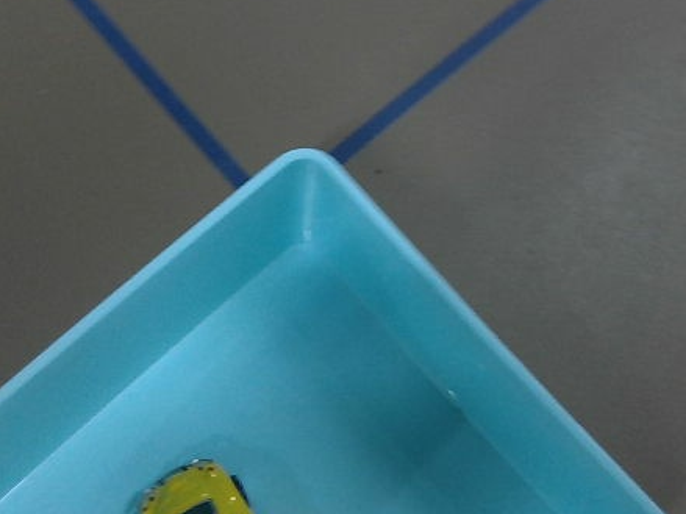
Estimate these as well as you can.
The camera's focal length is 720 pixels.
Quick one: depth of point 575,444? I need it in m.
0.289 metres
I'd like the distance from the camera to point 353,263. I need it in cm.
35.1 centimetres
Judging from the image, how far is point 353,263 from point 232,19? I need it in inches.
7.2 inches
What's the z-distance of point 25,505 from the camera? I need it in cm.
34.3 centimetres
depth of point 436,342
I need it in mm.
334 millimetres
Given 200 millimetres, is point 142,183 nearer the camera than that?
No
